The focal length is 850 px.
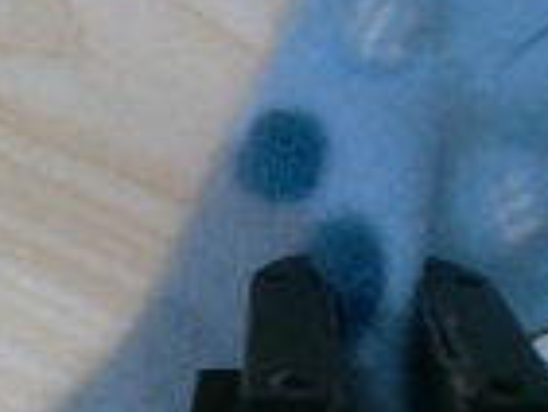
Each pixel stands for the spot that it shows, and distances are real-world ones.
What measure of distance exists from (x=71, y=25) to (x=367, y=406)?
0.079 m

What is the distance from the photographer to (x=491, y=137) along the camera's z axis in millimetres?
96

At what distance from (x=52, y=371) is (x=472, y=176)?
0.069 m

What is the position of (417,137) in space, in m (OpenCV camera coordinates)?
(0.016, -0.007, 0.094)

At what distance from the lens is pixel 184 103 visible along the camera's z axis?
0.429 ft

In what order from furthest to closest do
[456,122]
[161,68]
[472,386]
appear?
[161,68] > [456,122] > [472,386]

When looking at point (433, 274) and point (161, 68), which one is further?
point (161, 68)

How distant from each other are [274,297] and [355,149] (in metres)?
0.019

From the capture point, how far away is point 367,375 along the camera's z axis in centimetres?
9.0

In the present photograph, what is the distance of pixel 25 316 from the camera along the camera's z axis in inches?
5.02

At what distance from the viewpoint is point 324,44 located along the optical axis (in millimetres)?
98

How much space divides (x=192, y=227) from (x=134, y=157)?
0.58 inches

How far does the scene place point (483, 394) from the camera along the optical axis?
0.071 metres

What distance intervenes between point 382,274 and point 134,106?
57 mm

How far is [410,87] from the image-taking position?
96mm

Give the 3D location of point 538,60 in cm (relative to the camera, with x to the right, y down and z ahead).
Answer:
(3.0, -1.7, 9.8)

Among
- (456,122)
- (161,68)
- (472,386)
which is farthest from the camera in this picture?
(161,68)

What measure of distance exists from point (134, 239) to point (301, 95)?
0.043 metres

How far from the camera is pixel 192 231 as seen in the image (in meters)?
0.126

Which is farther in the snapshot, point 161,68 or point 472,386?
point 161,68

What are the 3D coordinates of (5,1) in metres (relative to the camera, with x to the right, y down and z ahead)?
(-0.042, -0.032, 0.136)

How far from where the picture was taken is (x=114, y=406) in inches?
4.16
